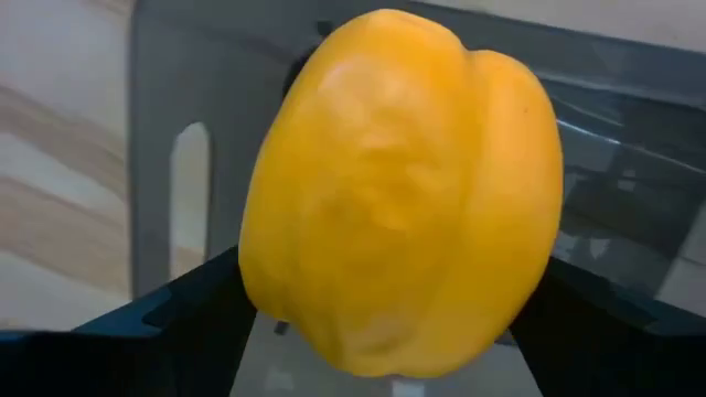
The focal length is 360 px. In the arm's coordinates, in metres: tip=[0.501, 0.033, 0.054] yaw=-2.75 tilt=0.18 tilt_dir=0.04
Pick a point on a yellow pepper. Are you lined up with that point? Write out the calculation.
Yellow pepper: pixel (400, 218)
Where the gripper would land: (386, 259)
Gap right in the image ≈ 0.005 m
Gap up in the image ≈ 0.025 m
Image right, in the arm's axes = (cos(yaw), sin(yaw)) = (cos(-2.75), sin(-2.75)) = (-0.924, -0.382)
Image up, in the arm's axes = (-sin(yaw), cos(yaw)) = (0.382, -0.924)
Move = gap right * image right + gap up * image up = 0.005 * (-0.924, -0.382) + 0.025 * (0.382, -0.924) = (0.005, -0.025) m
New position = tip + move = (0.501, 0.033) + (0.005, -0.025) = (0.506, 0.008) m
Length of the move = sqrt(0.005^2 + (-0.025)^2) = 0.025 m
Lined up (within 0.02 m)? 0.025 >= 0.02, so no
